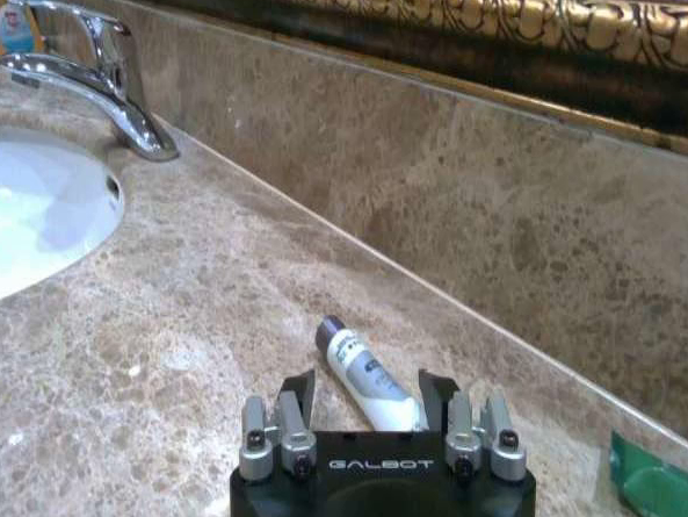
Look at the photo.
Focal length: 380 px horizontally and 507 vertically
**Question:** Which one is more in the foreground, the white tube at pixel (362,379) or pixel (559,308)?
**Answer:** It looks like the white tube at pixel (362,379) is nearer.

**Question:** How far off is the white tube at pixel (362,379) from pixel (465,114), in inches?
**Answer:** Straight line: 7 inches.

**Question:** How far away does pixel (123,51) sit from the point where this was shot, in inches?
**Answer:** Depth: 19 inches.

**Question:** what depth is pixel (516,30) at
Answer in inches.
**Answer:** Roughly 9 inches.

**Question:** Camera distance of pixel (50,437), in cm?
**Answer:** Looks like 19 centimetres.

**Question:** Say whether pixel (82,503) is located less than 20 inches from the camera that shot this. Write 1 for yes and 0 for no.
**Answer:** 1

